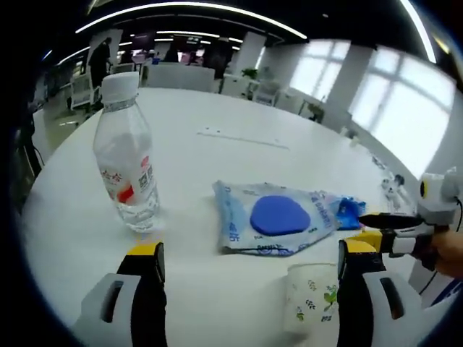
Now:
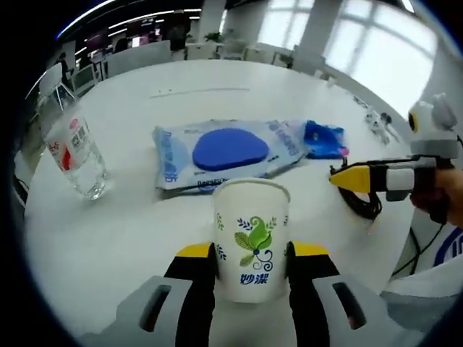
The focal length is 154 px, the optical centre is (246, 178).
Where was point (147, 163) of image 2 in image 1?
[204, 212]
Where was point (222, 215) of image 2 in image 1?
[298, 283]
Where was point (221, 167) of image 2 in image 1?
[274, 233]
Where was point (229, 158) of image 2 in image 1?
[282, 226]
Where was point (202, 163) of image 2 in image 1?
[260, 227]
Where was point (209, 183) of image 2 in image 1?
[266, 248]
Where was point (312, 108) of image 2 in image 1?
[340, 176]
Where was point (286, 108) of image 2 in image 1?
[320, 175]
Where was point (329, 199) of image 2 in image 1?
hidden
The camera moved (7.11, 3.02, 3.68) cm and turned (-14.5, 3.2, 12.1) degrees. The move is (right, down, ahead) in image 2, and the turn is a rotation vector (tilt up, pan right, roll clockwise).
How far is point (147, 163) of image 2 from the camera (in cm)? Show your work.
Match in image 1: (204, 212)
Lens distortion: too large to triangulate
Depth ~ 18.2 cm
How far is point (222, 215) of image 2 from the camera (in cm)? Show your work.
Match in image 1: (298, 283)
Lens distortion: too large to triangulate
Depth ~ 9.4 cm
